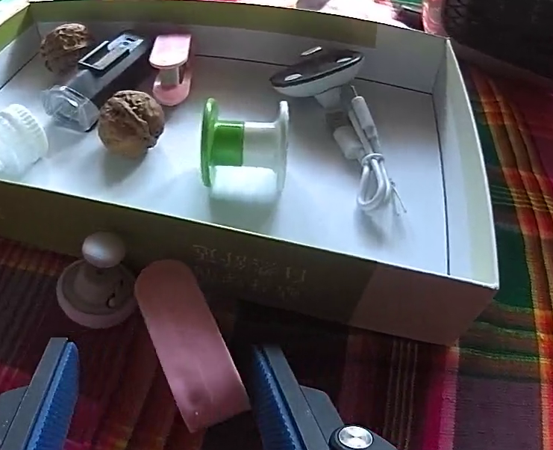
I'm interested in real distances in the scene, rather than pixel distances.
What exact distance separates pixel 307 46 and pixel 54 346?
0.622ft

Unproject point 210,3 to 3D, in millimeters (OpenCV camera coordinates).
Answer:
(-29, -114, 216)

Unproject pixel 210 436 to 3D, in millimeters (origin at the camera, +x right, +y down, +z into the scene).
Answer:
(-17, 60, 120)

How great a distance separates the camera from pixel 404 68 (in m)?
0.224

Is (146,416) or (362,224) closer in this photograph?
(146,416)

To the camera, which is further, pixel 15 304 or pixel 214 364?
pixel 15 304

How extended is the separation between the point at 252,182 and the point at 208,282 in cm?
5.4

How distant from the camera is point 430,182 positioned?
0.189 m

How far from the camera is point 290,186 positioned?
0.182 metres

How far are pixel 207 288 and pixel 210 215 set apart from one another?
0.034m

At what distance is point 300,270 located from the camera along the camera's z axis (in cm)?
12.6

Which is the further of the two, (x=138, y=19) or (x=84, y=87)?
(x=138, y=19)

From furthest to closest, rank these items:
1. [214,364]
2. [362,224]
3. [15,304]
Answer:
[362,224], [15,304], [214,364]

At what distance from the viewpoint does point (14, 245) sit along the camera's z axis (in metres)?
0.154

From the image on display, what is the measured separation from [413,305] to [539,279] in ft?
0.254

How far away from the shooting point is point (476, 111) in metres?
0.234

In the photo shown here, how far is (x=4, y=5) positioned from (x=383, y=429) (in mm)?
400

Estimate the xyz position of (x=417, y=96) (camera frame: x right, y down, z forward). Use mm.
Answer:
(77, -66, 229)

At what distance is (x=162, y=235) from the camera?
0.128m

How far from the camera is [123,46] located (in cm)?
20.9

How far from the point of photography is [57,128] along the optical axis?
7.73 inches

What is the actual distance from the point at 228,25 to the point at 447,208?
5.53 inches

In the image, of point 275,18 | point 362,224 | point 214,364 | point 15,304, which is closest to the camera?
point 214,364
